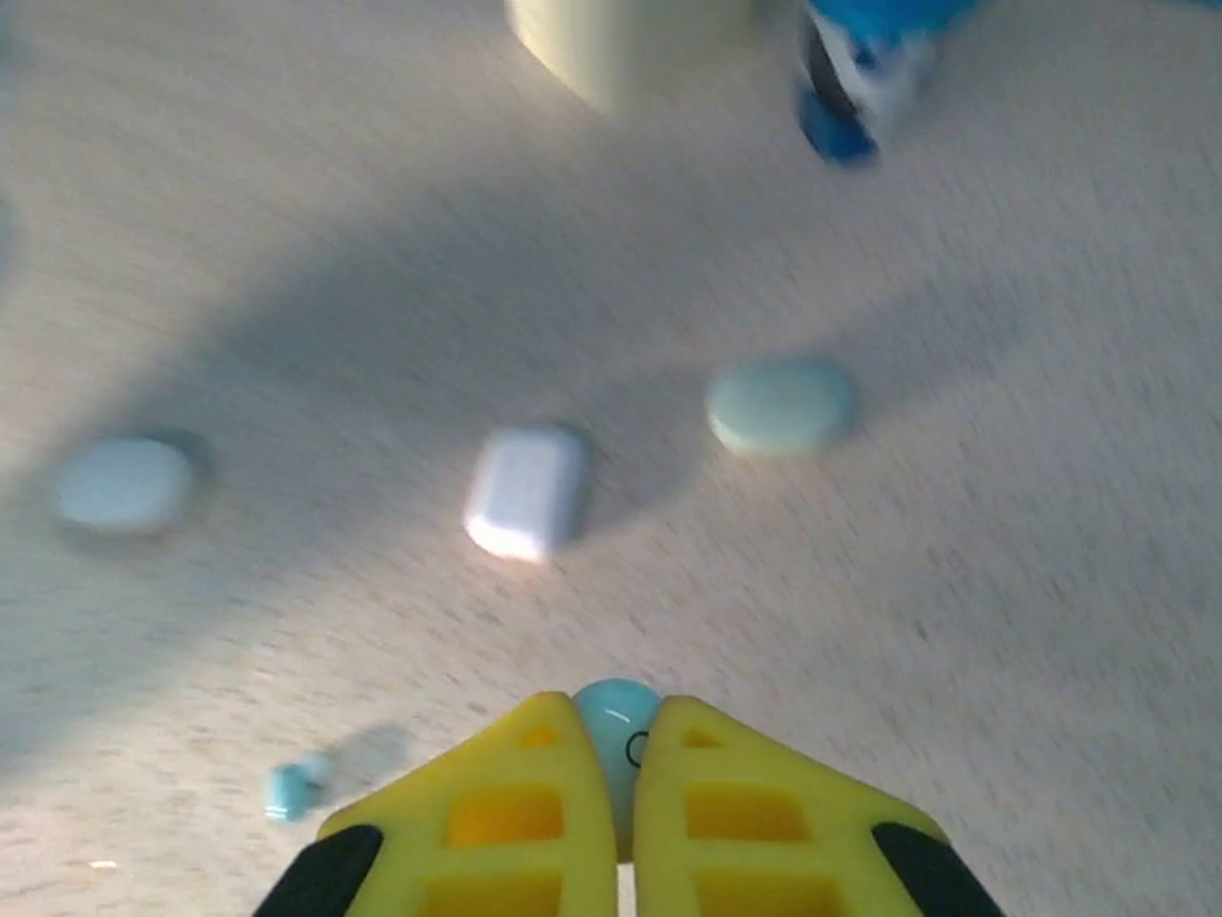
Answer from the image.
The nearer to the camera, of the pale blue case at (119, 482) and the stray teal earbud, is the stray teal earbud.
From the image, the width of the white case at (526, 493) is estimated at 0.049m.
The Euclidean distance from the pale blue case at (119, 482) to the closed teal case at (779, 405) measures 0.294m.
